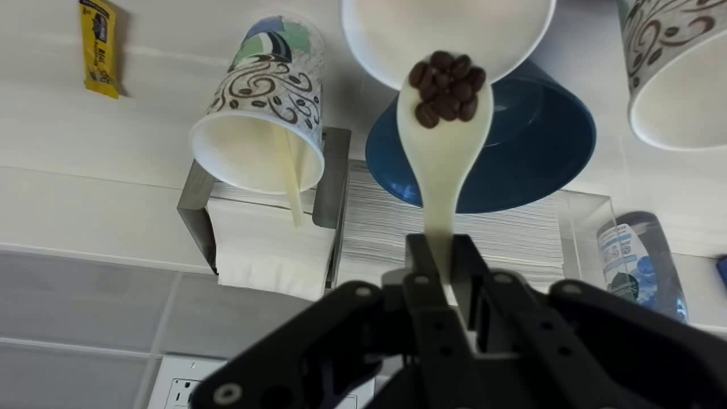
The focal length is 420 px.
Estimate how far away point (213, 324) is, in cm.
47.2
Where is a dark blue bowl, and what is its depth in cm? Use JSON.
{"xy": [536, 152], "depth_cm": 37.2}
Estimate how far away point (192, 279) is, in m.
0.491
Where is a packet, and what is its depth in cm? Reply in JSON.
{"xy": [99, 57], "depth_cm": 34.5}
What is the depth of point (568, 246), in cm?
54.0
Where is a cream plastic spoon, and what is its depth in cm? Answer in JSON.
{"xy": [443, 148], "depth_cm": 17.0}
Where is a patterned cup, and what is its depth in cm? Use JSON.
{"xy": [266, 98], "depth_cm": 24.8}
